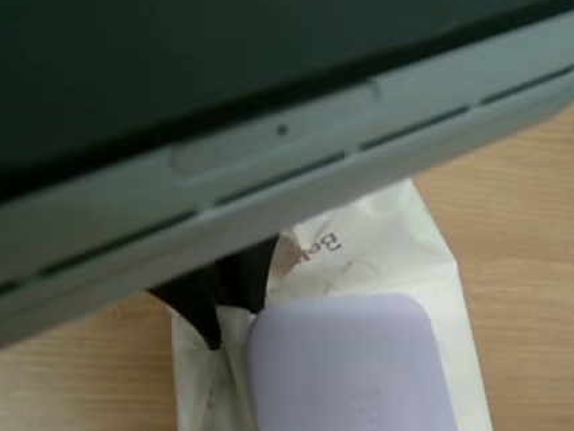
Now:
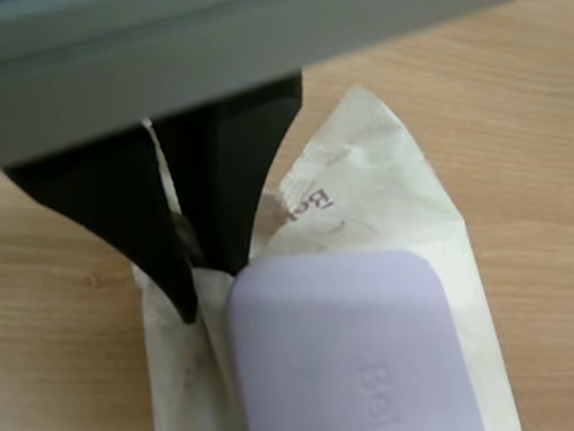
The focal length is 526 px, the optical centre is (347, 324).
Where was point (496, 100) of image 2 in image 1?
[489, 146]
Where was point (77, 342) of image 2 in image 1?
[105, 366]
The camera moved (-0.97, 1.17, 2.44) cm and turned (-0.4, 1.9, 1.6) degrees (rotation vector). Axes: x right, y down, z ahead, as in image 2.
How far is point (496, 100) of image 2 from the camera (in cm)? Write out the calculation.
Match in image 1: (489, 146)
Lens distortion: small
Corrected for the turn = (489, 146) rotated by (0.4, -1.9, -1.6) degrees = (466, 140)
Shift in y = 140 - 100 = 40 px
Pixels from centre = 140 - 324 = -184 px
Depth = (focal length * move down - pixels from centre * move ahead) / shift = (526 * 1.17 - (-184) * 2.44) / 40 = (615.42 - (-448.96)) / 40 = 1064.38 / 40 = 26.6 cm
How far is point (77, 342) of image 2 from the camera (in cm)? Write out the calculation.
Match in image 1: (105, 366)
Lens distortion: small
Corrected for the turn = (105, 366) rotated by (0.4, -1.9, -1.6) degrees = (85, 370)
Shift in y = 370 - 342 = 28 px
Pixels from centre = 370 - 324 = 46 px
Depth = (focal length * move down - pixels from centre * move ahead) / shift = (526 * 1.17 - 46 * 2.44) / 28 = (615.42 - 112.24) / 28 = 503.18 / 28 = 18.0 cm
